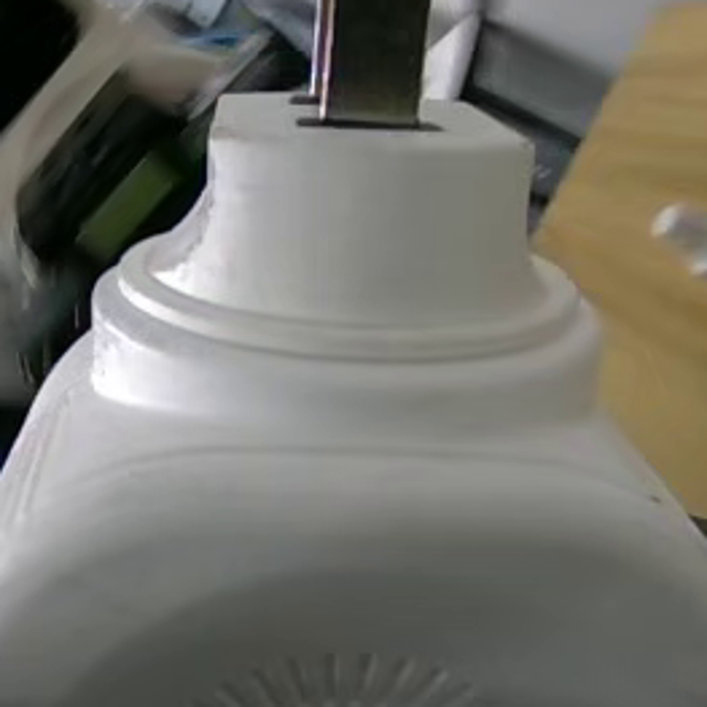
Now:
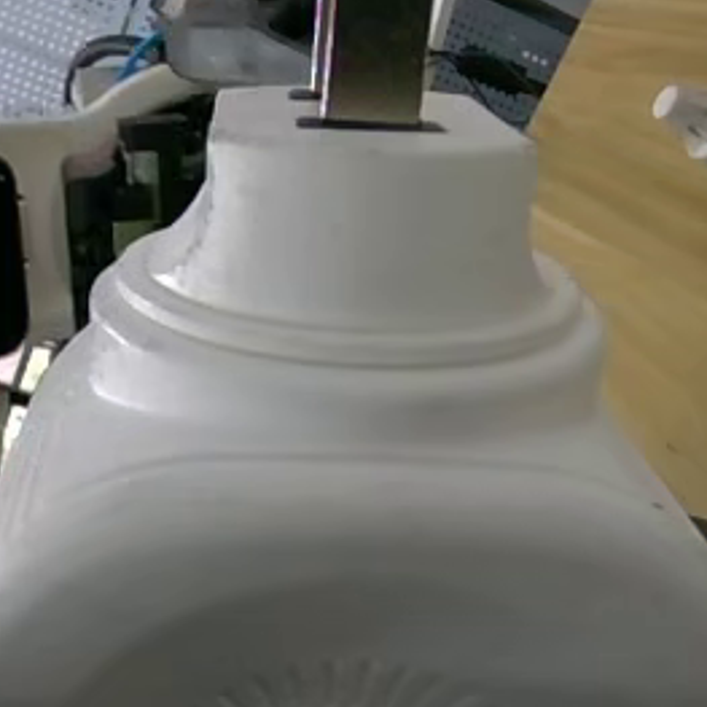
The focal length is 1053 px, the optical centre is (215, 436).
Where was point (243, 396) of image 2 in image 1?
moved
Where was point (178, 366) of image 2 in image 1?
moved
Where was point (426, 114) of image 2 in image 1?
on the gripper
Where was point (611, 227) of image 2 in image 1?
[613, 335]
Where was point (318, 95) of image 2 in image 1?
on the gripper
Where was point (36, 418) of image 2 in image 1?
on the gripper
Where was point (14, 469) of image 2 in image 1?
on the gripper
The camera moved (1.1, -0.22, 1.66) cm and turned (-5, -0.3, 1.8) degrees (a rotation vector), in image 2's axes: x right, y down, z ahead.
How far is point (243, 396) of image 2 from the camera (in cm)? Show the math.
Match in image 1: it moved, so can't triangulate
Estimated depth: about 6.7 cm
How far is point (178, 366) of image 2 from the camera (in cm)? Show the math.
Match in image 1: it moved, so can't triangulate
Estimated depth: about 7.0 cm
